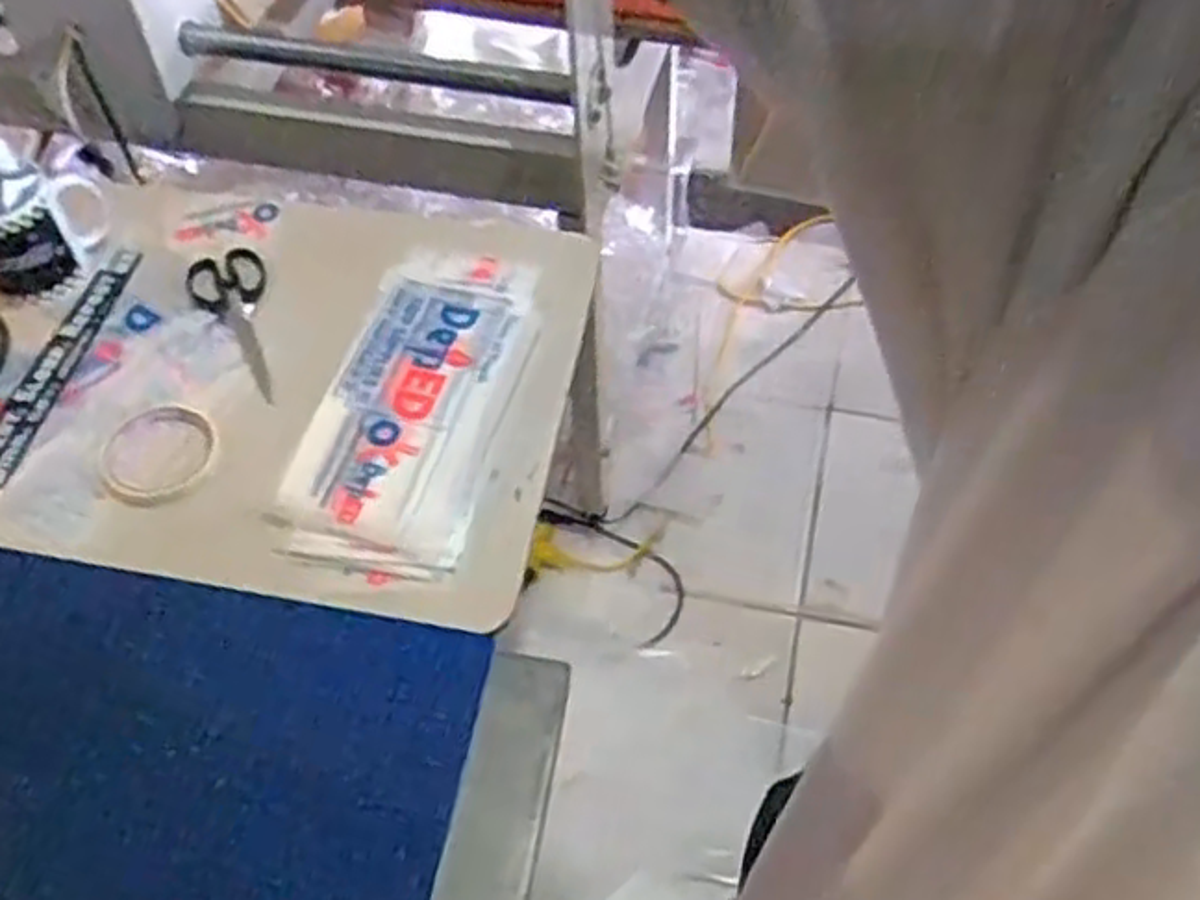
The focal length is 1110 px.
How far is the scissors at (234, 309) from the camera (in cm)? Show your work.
Opposite edges: (254, 251), (264, 400)
Real span across the line of sight: about 12.7 cm
Apparent span = sqrt((264 - 254)^2 + (400 - 251)^2) = 149 px
Distance from the camera = focal length * real span / apparent span = 1110 * 12.7 / 149 = 94.6 cm
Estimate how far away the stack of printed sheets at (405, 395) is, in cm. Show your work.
Opposite edges: (463, 253), (353, 568)
Real span across the line of sight: about 26.4 cm
Apparent span = sqrt((463 - 353)^2 + (568 - 253)^2) = 334 px
Distance from the camera = focal length * real span / apparent span = 1110 * 26.4 / 334 = 87.7 cm
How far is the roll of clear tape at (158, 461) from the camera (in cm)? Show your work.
Opposite edges: (100, 454), (217, 454)
Real span across the line of sight: about 9.1 cm
Apparent span = 217 - 100 = 117 px
Distance from the camera = focal length * real span / apparent span = 1110 * 9.1 / 117 = 86.3 cm
